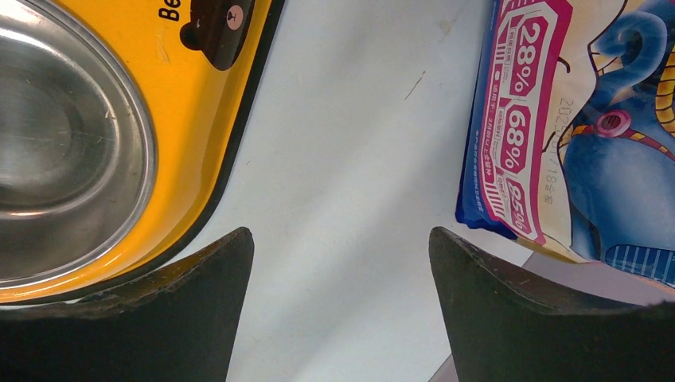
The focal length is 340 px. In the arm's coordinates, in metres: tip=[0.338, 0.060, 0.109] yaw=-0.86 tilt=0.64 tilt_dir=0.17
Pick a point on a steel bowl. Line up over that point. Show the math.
Steel bowl: pixel (76, 129)
Going straight down, the gripper lands at: (288, 170)
Error right in the picture ~ -0.116 m
Error up in the picture ~ 0.040 m
Picture right, in the arm's axes = (cos(yaw), sin(yaw)) = (cos(-0.86), sin(-0.86)) = (0.652, -0.758)
Picture up, in the arm's axes = (-sin(yaw), cos(yaw)) = (0.758, 0.652)
Move = error right * picture right + error up * picture up = -0.116 * (0.652, -0.758) + 0.040 * (0.758, 0.652) = (-0.045, 0.114) m
New position = tip + move = (0.338, 0.060) + (-0.045, 0.114) = (0.293, 0.174) m
Distance to move = sqrt((-0.045)**2 + 0.114**2) = 0.123 m
Lined up before the move (within 0.02 m)? 0.123 >= 0.02, so no
